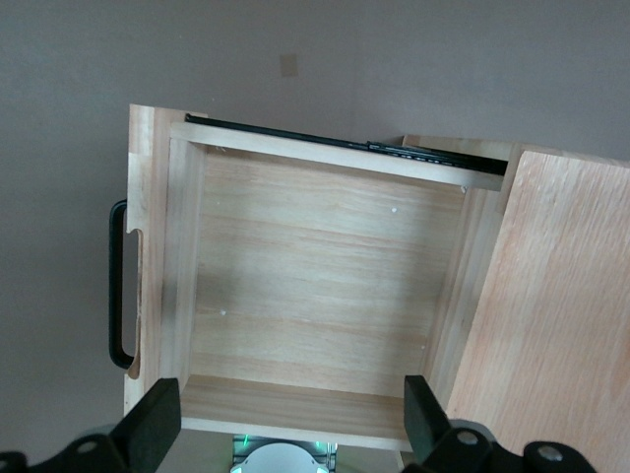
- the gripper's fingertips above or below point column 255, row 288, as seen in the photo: Below
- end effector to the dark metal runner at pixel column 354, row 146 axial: 7 inches
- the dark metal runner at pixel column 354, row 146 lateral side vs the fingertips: Right
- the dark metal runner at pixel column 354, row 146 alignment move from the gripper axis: Right: 2 inches, then up: 4 inches
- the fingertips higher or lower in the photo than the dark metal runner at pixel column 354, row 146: Lower
